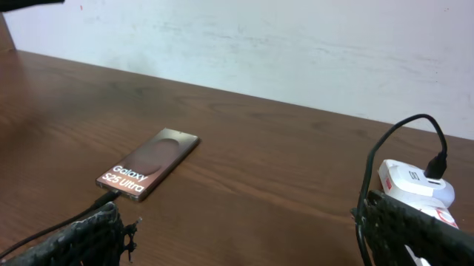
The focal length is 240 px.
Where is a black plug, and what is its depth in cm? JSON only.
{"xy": [437, 166], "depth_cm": 29.0}
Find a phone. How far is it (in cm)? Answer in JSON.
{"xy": [138, 173], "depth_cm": 34.2}
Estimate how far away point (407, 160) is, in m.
0.419
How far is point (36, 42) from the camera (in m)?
0.771
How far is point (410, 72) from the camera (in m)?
0.504
